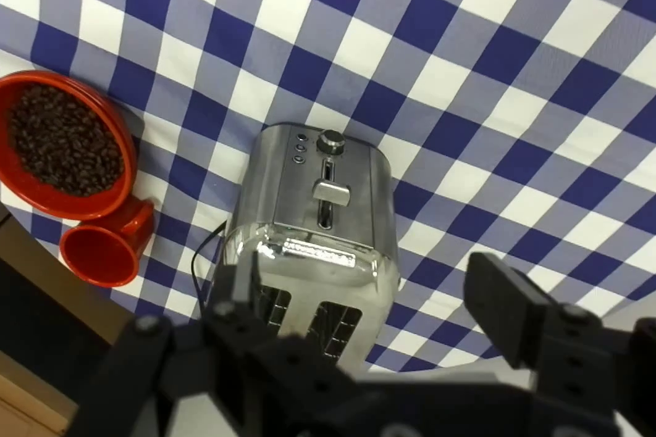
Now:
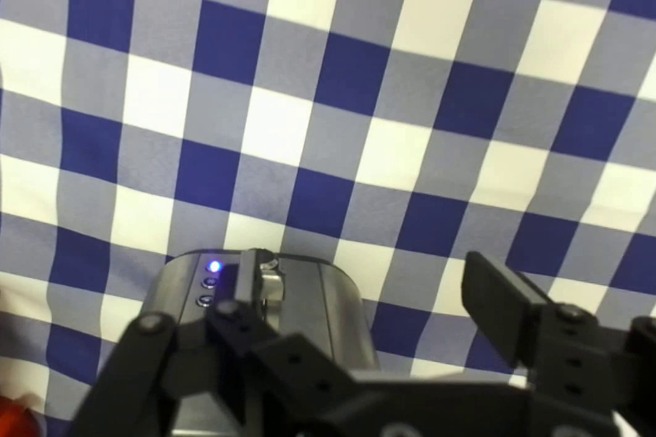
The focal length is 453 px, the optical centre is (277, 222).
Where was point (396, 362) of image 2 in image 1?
[403, 222]
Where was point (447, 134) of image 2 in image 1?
[480, 76]
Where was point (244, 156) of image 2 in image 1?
[334, 65]
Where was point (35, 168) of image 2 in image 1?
[185, 46]
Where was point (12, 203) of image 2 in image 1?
[164, 67]
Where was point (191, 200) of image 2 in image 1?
[289, 89]
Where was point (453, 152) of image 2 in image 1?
[481, 89]
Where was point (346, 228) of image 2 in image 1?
[392, 127]
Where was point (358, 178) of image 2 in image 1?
[409, 95]
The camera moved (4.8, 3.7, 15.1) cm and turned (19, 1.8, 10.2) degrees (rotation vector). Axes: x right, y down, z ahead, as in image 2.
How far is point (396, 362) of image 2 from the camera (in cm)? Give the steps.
Match in image 1: (403, 222)
Lens distortion: small
With the camera's turn undone = (403, 222) rotated by (-19, -1.8, -10.2) degrees = (405, 354)
Parallax in x = 405 − 396 = 9 px, too small to triangulate
Estimated depth ≈ 35.0 cm
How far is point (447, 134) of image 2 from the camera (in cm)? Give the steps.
Match in image 1: (480, 76)
Lens distortion: small
With the camera's turn undone = (480, 76) rotated by (-19, -1.8, -10.2) degrees = (438, 201)
Parallax in y = 201 − 134 = 67 px
Pixels from centre = 201 − 222 = -21 px
Depth = (focal length × move down − pixels from centre × move ahead) ÷ parallax = (453 × 3.7 − (-21) × 15.1) ÷ 67 = (1676.1 − (-317.1)) ÷ 67 = 1993.2 ÷ 67 = 29.7 cm
